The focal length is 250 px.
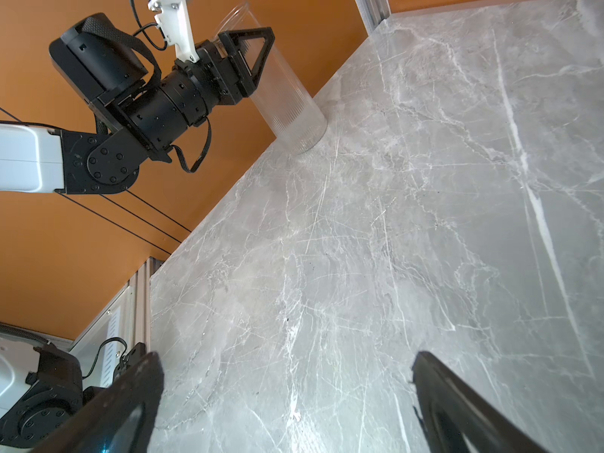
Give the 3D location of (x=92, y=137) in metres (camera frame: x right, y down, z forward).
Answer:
(-0.208, -0.082, 0.236)

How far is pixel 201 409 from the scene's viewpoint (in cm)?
29.8

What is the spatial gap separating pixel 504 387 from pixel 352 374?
105 millimetres

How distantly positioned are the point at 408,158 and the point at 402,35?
0.280 meters

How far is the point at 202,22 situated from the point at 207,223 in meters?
0.343

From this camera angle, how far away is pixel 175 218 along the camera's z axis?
0.574 m

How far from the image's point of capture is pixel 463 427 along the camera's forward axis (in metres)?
0.073

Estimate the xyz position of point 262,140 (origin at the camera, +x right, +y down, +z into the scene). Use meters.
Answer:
(-0.095, -0.190, 0.589)

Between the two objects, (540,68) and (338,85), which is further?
(338,85)

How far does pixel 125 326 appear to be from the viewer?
49.0 cm

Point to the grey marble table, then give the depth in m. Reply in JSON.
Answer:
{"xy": [443, 235], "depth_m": 0.245}

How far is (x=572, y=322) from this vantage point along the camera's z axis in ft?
0.577

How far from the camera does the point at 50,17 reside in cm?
34.3

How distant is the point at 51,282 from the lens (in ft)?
1.677

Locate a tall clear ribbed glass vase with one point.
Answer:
[294, 113]

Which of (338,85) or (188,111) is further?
(338,85)

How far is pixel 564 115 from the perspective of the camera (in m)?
0.240

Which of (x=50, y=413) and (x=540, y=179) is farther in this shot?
(x=50, y=413)

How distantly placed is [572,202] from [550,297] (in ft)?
0.245
